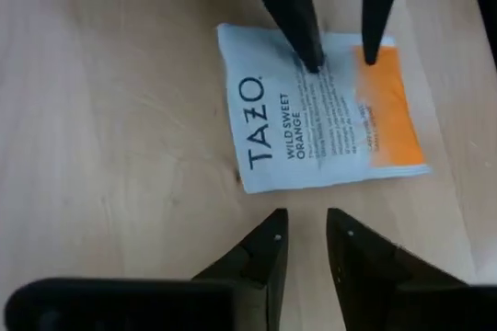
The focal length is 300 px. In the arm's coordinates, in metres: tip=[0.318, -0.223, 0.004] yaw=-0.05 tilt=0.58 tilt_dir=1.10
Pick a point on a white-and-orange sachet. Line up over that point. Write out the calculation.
White-and-orange sachet: at (321, 108)
Spot straight below the gripper: (296, 220)
Offset right in the picture ≈ 0.008 m
Offset up in the picture ≈ 0.042 m
Picture right, in the arm's axes = (cos(yaw), sin(yaw)) = (cos(-0.05), sin(-0.05)) = (0.999, -0.050)
Picture up, in the arm's axes = (-sin(yaw), cos(yaw)) = (0.050, 0.999)
Move = offset right × picture right + offset up × picture up = 0.008 × (0.999, -0.050) + 0.042 × (0.050, 0.999) = (0.010, 0.042) m
Target = tip + move = (0.318, -0.223) + (0.010, 0.042) = (0.328, -0.181) m
Distance to move = √(0.010² + 0.042²) = 0.043 m
Lined up before moving (within 0.02 m)? 0.043 ≥ 0.02, so no
